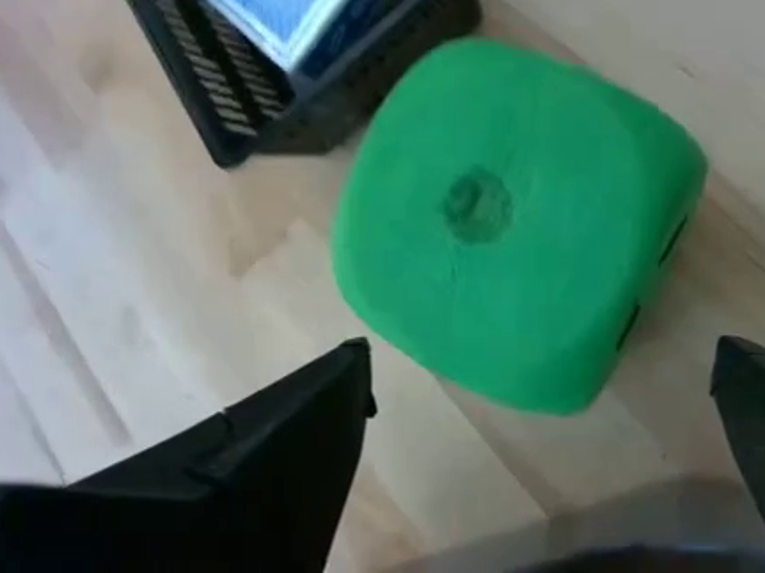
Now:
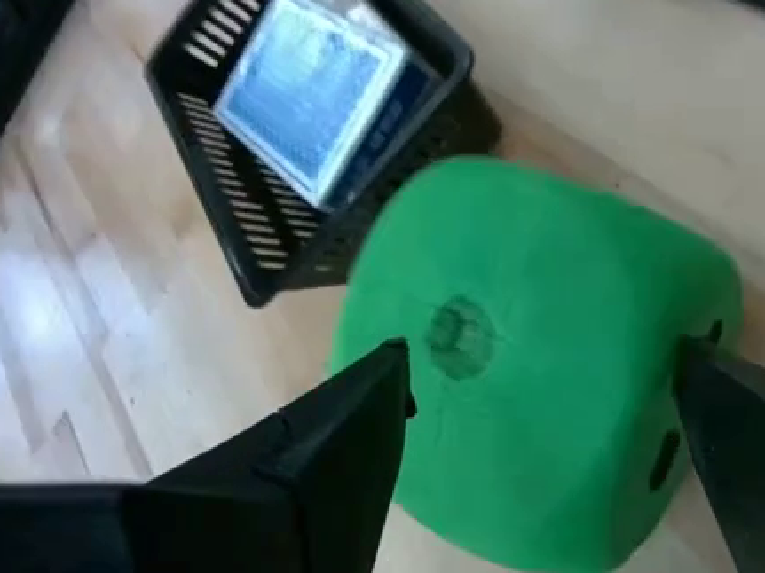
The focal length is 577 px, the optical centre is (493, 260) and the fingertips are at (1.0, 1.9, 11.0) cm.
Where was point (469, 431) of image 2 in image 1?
[482, 289]
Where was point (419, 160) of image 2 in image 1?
[407, 35]
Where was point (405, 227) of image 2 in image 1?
[424, 98]
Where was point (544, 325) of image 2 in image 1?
[563, 199]
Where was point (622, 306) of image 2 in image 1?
[635, 187]
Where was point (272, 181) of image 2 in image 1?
[225, 39]
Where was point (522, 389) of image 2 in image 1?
[536, 254]
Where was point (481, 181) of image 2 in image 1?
[506, 63]
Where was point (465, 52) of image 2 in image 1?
out of view
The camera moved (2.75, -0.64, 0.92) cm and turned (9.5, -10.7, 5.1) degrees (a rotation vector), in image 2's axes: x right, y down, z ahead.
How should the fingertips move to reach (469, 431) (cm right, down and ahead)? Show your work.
In image 1: (482, 289)
Lens distortion: small
Corrected for the turn = (482, 289) rotated by (-9.5, 10.7, -5.1) degrees = (599, 384)
Shift in x = 599 − 469 = 130 px
Pixels from centre = 599 − 493 = 106 px
Depth = (focal length × move right − pixels from centre × move ahead) ÷ shift = (577 × 2.75 − 106 × 0.92) ÷ 130 = (1586.75 − 97.52) ÷ 130 = 1489.23 ÷ 130 = 11.5 cm
Right of the camera = (x − centre x) × depth ÷ focal length = (469 − 493) × 11.5 ÷ 577 = -0.5 cm
Down from the camera = (y − centre y) × depth ÷ focal length = (431 − 260) × 11.5 ÷ 577 = 3.4 cm
Offset = (right, down, depth) − fingertips = (-0.5, 3.4, 11.5) − (1.0, 1.9, 11.0) = (-1.5, 1.5, 0.5) cm
Between the fingers? maybe
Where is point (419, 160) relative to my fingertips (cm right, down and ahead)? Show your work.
In image 1: (407, 35)
Lens distortion: small
Corrected for the turn = (407, 35) rotated by (-9.5, 10.7, -5.1) degrees = (503, 145)
Shift in x = 503 − 419 = 84 px
Pixels from centre = 503 − 493 = 10 px
Depth = (focal length × move right − pixels from centre × move ahead) ÷ shift = (577 × 2.75 − 10 × 0.92) ÷ 84 = (1586.75 − 9.2) ÷ 84 = 1577.55 ÷ 84 = 18.8 cm
Right of the camera = (x − centre x) × depth ÷ focal length = (419 − 493) × 18.8 ÷ 577 = -2.4 cm
Down from the camera = (y − centre y) × depth ÷ focal length = (160 − 260) × 18.8 ÷ 577 = -3.3 cm
Offset = (right, down, depth) − fingertips = (-2.4, -3.3, 18.8) − (1.0, 1.9, 11.0) = (-3.4, -5.2, 7.8) cm
Between the fingers? no
